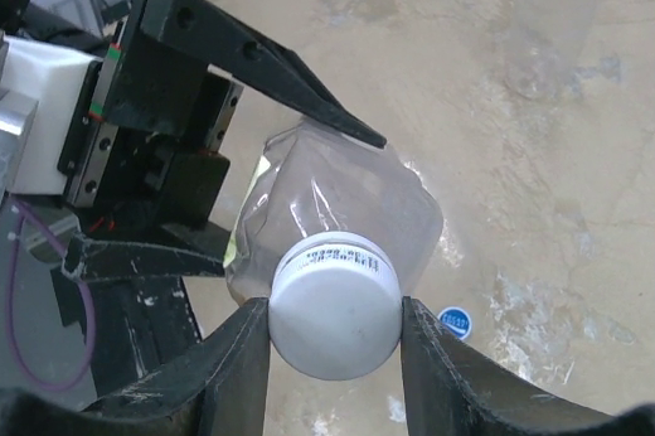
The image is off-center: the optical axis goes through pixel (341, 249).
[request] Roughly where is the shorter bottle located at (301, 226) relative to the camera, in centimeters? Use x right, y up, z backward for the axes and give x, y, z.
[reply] (-1.5, 0.9, -18.3)
